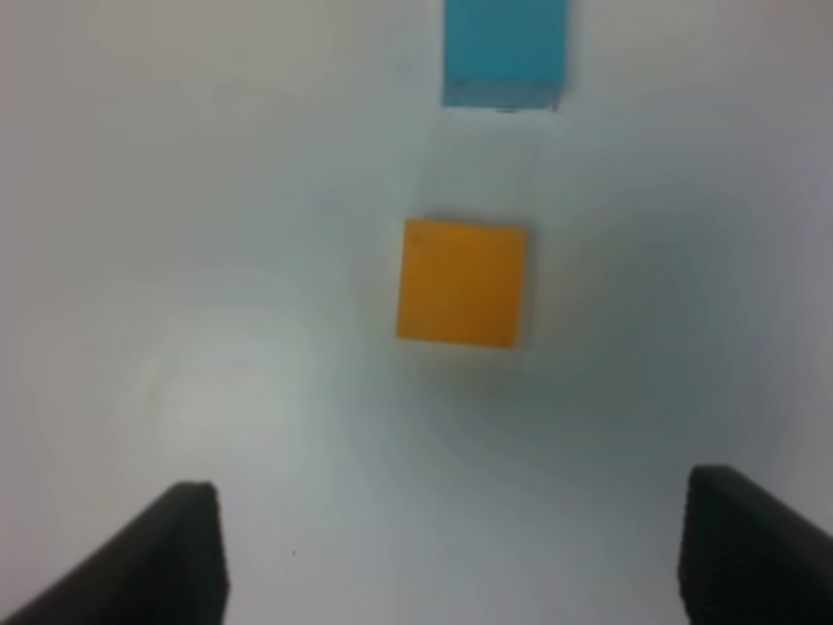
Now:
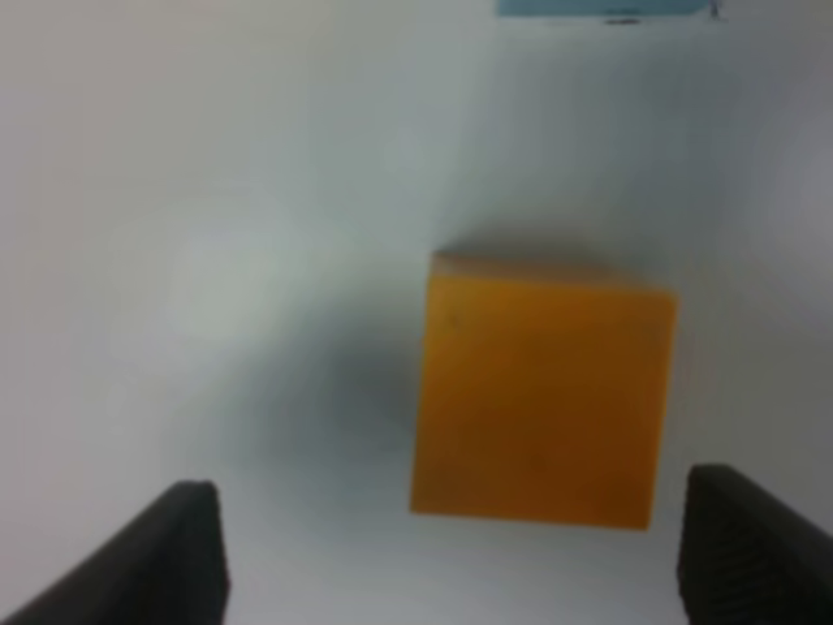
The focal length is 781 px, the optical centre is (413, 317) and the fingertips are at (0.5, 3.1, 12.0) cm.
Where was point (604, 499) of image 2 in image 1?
[491, 330]
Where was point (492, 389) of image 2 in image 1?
[437, 275]
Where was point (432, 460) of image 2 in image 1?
[407, 310]
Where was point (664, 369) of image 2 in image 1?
[521, 265]
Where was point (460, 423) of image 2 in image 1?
[421, 291]
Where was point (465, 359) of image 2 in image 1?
[423, 259]
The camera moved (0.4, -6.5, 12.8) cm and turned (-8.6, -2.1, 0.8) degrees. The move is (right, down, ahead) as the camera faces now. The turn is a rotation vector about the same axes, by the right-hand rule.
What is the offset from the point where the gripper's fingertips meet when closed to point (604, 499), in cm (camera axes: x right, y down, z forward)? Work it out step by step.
Match in image 1: (491, 330)
Lens distortion: small
Corrected for the turn = (491, 330) rotated by (8.6, 2.1, -0.8) degrees = (520, 211)
Shift in y = 211 - 499 = -288 px
Pixels from centre = 211 - 317 = -106 px
Depth = (focal length * move down - pixels from centre * move ahead) / shift = (781 * (-6.5) - (-106) * 12.8) / (-288) = (-5076.5 - (-1356.8)) / (-288) = -3719.7 / (-288) = 12.9 cm
Right of the camera = (x - centre x) * depth / focal length = (604 - 413) * 12.9 / 781 = 3.2 cm
Down from the camera = (y - centre y) * depth / focal length = (499 - 317) * 12.9 / 781 = 3.0 cm
From the fingertips = (right, down, depth) - fingertips = (3.2, 3.0, 12.9) - (0.5, 3.1, 12.0) = (2.7, -0.1, 0.9) cm
Is that point where the fingertips would close? maybe
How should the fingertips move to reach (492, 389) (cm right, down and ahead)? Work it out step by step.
Match in image 1: (437, 275)
Lens distortion: small
Corrected for the turn = (437, 275) rotated by (8.6, 2.1, -0.8) degrees = (465, 155)
Shift in y = 155 - 389 = -234 px
Pixels from centre = 155 - 317 = -162 px
Depth = (focal length * move down - pixels from centre * move ahead) / shift = (781 * (-6.5) - (-162) * 12.8) / (-234) = (-5076.5 - (-2073.6)) / (-234) = -3002.9 / (-234) = 12.8 cm
Right of the camera = (x - centre x) * depth / focal length = (492 - 413) * 12.8 / 781 = 1.3 cm
Down from the camera = (y - centre y) * depth / focal length = (389 - 317) * 12.8 / 781 = 1.2 cm
From the fingertips = (right, down, depth) - fingertips = (1.3, 1.2, 12.8) - (0.5, 3.1, 12.0) = (0.8, -1.9, 0.8) cm
Is that point where the fingertips would close? no
